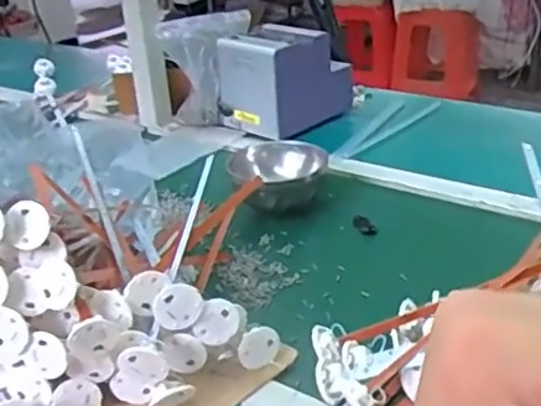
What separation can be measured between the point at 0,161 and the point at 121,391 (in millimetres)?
524

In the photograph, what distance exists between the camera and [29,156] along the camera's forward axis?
3.413 ft

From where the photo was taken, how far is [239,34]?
115.5 cm

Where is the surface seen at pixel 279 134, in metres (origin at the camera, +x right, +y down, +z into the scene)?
(0.013, -0.105, 1.103)

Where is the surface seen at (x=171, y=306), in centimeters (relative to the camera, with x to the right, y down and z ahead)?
(-7.9, 8.2, 57.2)

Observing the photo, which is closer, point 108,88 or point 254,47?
point 254,47

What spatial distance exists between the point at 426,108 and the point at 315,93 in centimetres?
22.2

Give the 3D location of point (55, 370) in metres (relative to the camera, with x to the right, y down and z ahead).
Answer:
(-0.169, 0.132, 0.565)

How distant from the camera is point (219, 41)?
1104 millimetres

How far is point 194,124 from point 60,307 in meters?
0.650

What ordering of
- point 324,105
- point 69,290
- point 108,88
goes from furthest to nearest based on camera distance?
point 108,88
point 324,105
point 69,290

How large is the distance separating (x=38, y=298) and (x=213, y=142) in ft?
1.961

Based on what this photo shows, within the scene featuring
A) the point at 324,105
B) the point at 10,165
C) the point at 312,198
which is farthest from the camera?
the point at 324,105

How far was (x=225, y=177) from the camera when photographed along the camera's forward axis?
91.0cm

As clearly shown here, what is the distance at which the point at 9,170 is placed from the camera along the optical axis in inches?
40.05

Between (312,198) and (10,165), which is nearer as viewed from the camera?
(312,198)

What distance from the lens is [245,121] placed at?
3.769 ft

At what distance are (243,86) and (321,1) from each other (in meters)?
0.248

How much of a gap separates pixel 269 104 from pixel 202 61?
0.483 ft

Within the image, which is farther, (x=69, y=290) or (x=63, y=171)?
(x=63, y=171)

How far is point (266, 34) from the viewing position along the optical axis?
115.6 cm

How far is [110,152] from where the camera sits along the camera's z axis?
3.758 feet

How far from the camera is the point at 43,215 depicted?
581 mm
